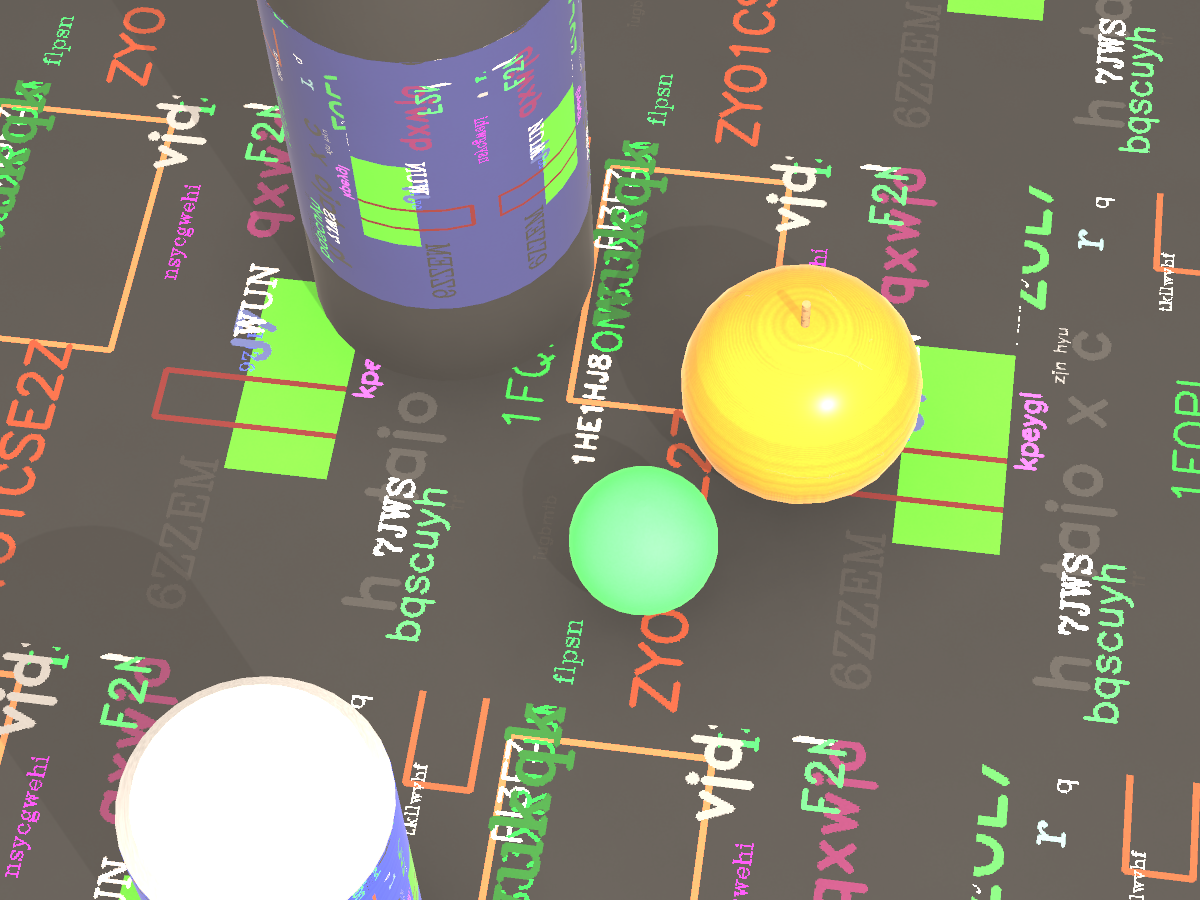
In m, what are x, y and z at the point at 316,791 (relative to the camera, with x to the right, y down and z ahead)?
(-0.066, 0.080, 0.650)

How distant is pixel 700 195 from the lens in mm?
883

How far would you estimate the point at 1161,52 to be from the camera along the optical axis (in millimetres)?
907

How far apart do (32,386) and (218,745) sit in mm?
232

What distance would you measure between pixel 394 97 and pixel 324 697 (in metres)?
0.17

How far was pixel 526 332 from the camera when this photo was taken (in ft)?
2.76

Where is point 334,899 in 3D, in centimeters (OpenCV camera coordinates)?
(-6.1, 10.3, 63.9)

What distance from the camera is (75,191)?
35.06 inches

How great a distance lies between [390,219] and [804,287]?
0.12 meters

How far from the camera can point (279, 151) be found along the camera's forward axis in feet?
2.94

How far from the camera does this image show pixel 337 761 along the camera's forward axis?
2.145 ft

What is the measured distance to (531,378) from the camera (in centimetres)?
85.0

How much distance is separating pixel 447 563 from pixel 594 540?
5.8 cm

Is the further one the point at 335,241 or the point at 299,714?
the point at 335,241

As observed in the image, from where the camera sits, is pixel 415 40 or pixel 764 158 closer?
pixel 415 40

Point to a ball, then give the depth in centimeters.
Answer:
(643,540), 77.4 centimeters

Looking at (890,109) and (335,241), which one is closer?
(335,241)

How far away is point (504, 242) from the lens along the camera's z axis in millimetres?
795
